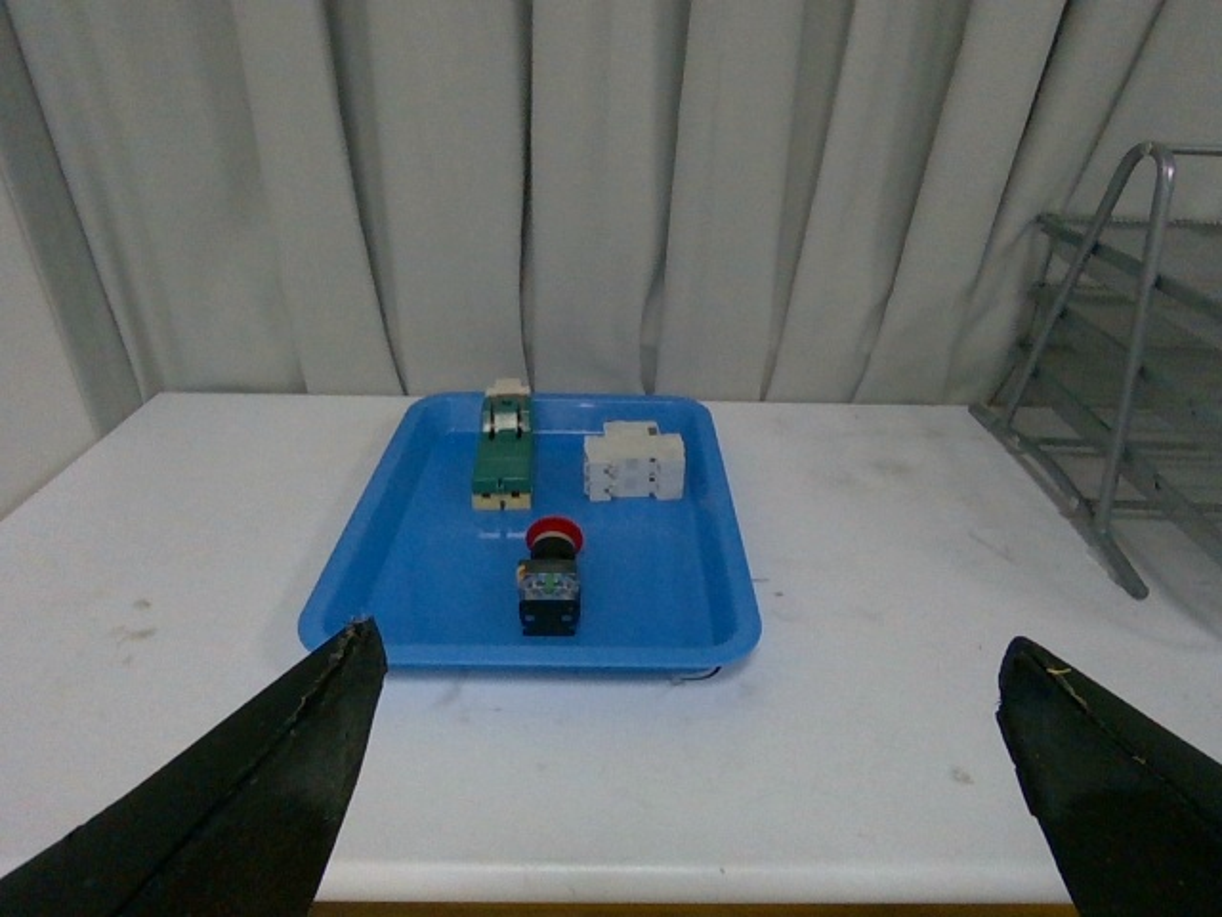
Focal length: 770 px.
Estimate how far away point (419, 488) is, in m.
0.62
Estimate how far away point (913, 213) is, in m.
0.64
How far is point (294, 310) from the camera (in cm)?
68.1
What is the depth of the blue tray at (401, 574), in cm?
52.2
